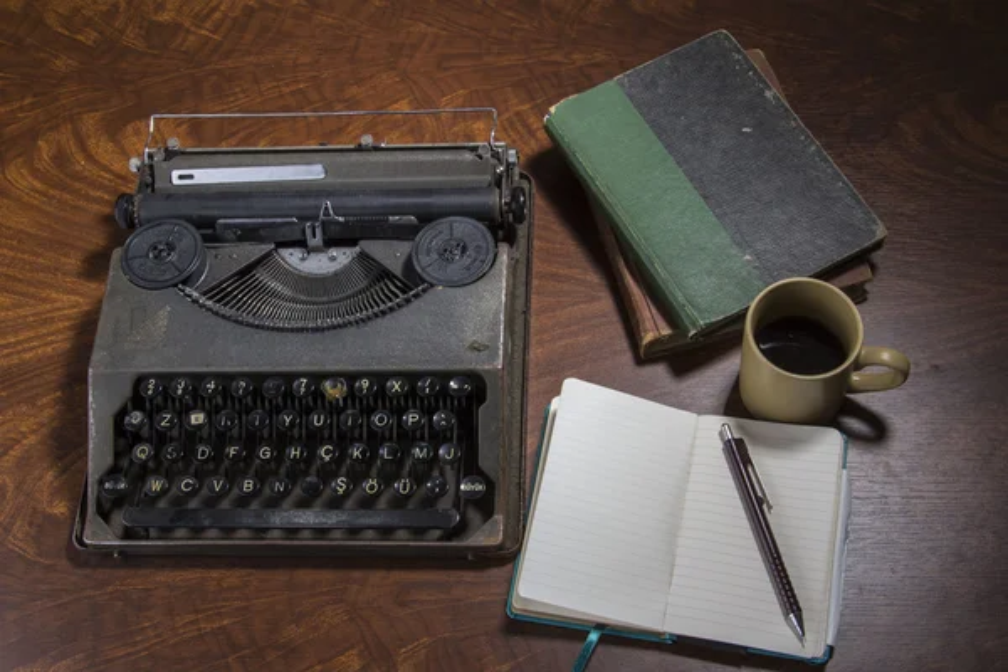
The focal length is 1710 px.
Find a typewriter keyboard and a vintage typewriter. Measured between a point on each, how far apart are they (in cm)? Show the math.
Typewriter keyboard: pixel (296, 456), depth ~ 106.1 cm
Vintage typewriter: pixel (313, 350), depth ~ 107.2 cm
Difference in the image plane ~ 6.6 cm
Depth difference = 107.2 - 106.1 = 1.1 cm
Straight-line distance = sqrt(difference in the image plane**2 + depth difference**2) = sqrt(6.6**2 + 1.1**2) = 6.7 cm
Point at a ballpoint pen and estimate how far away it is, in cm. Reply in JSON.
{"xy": [761, 526], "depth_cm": 103.2}
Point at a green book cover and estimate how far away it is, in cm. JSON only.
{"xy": [711, 182], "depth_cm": 113.0}
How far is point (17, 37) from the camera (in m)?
1.291
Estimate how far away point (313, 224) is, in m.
1.102
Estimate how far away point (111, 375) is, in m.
1.070
